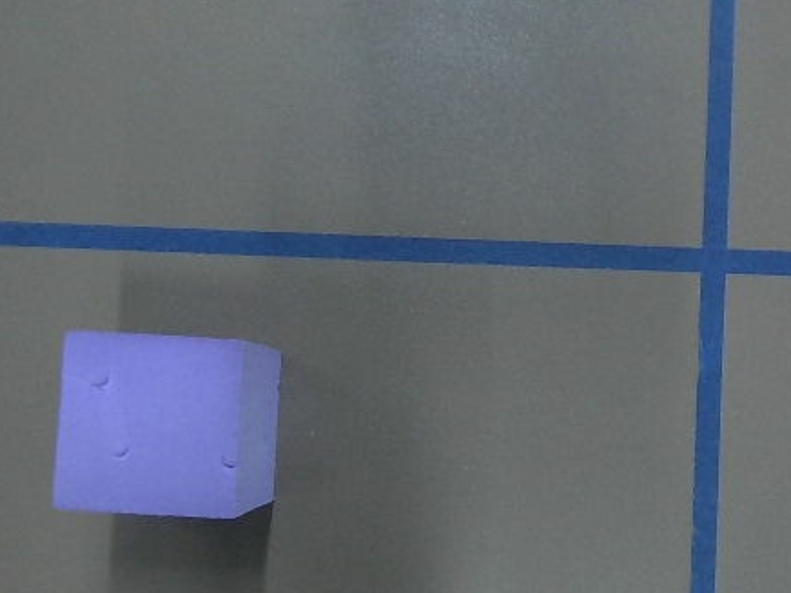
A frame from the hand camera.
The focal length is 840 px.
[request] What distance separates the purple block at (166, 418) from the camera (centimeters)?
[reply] Roughly 28.0 cm
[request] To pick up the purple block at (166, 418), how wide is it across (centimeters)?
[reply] Roughly 7.6 cm
